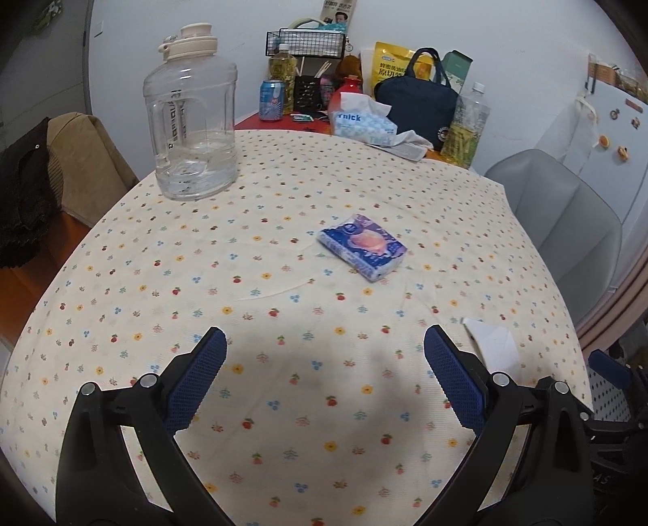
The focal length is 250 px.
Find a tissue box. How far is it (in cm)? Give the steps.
Location: (365, 245)
Edge pixels: (338, 225), (394, 268)
Apparent size = sqrt((394 - 338)^2 + (268 - 225)^2) = 71 px
Physical size: about 7.0 cm
Depth = focal length * physical size / apparent size = 250 * 7.0 / 71 = 24.6 cm
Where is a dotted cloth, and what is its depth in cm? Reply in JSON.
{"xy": [325, 418], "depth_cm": 13.6}
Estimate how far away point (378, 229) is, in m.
0.251
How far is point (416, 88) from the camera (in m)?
0.497
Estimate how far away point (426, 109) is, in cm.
52.0
